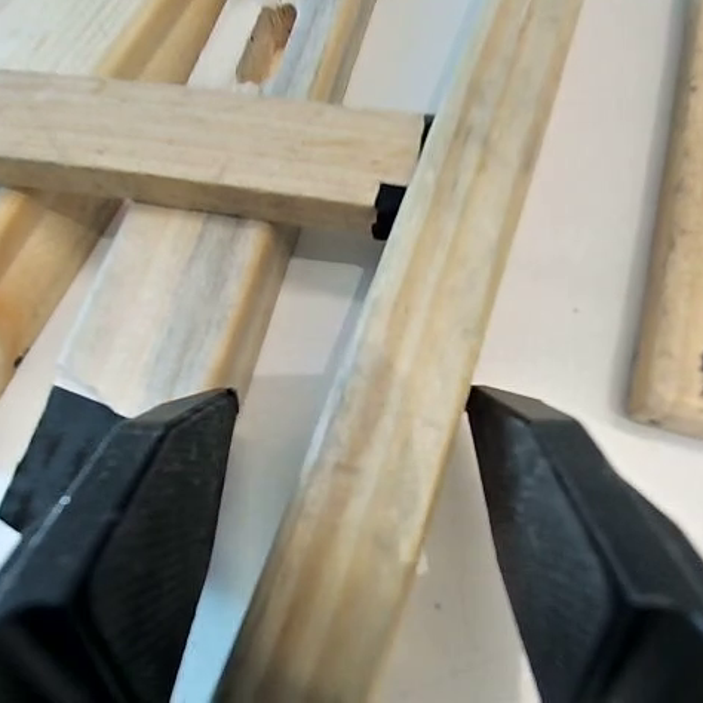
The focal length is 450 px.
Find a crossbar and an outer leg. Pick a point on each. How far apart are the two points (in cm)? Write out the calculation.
Crossbar: at (183, 138), depth ≈ 10.6 cm
Outer leg: at (420, 331), depth ≈ 8.6 cm
Difference across the image ≈ 7.1 cm
Depth difference = 10.6 - 8.6 = 2.0 cm
Distance = √(difference across the image² + depth difference²) = √(7.1² + 2.0²) = 7.4 cm
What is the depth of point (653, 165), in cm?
12.0
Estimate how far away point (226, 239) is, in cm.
10.9
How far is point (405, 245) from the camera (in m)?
0.09
